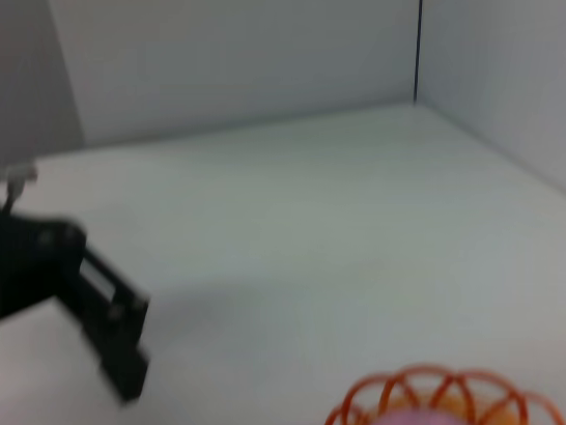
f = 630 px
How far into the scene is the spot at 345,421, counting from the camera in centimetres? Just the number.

30.6

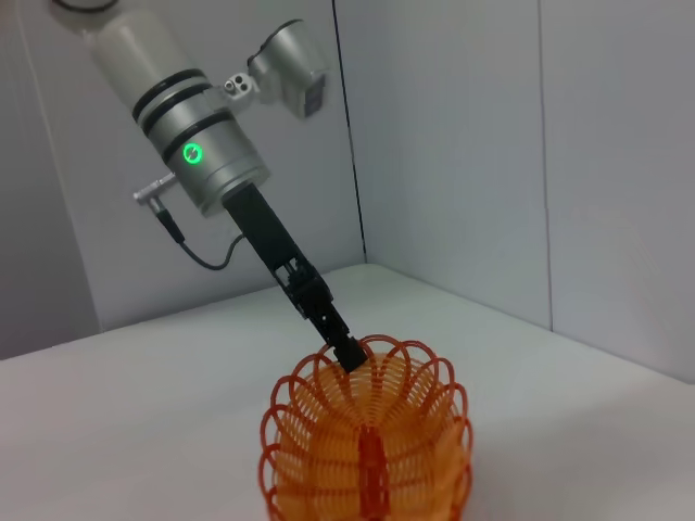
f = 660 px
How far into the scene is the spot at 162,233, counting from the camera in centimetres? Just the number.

89.5

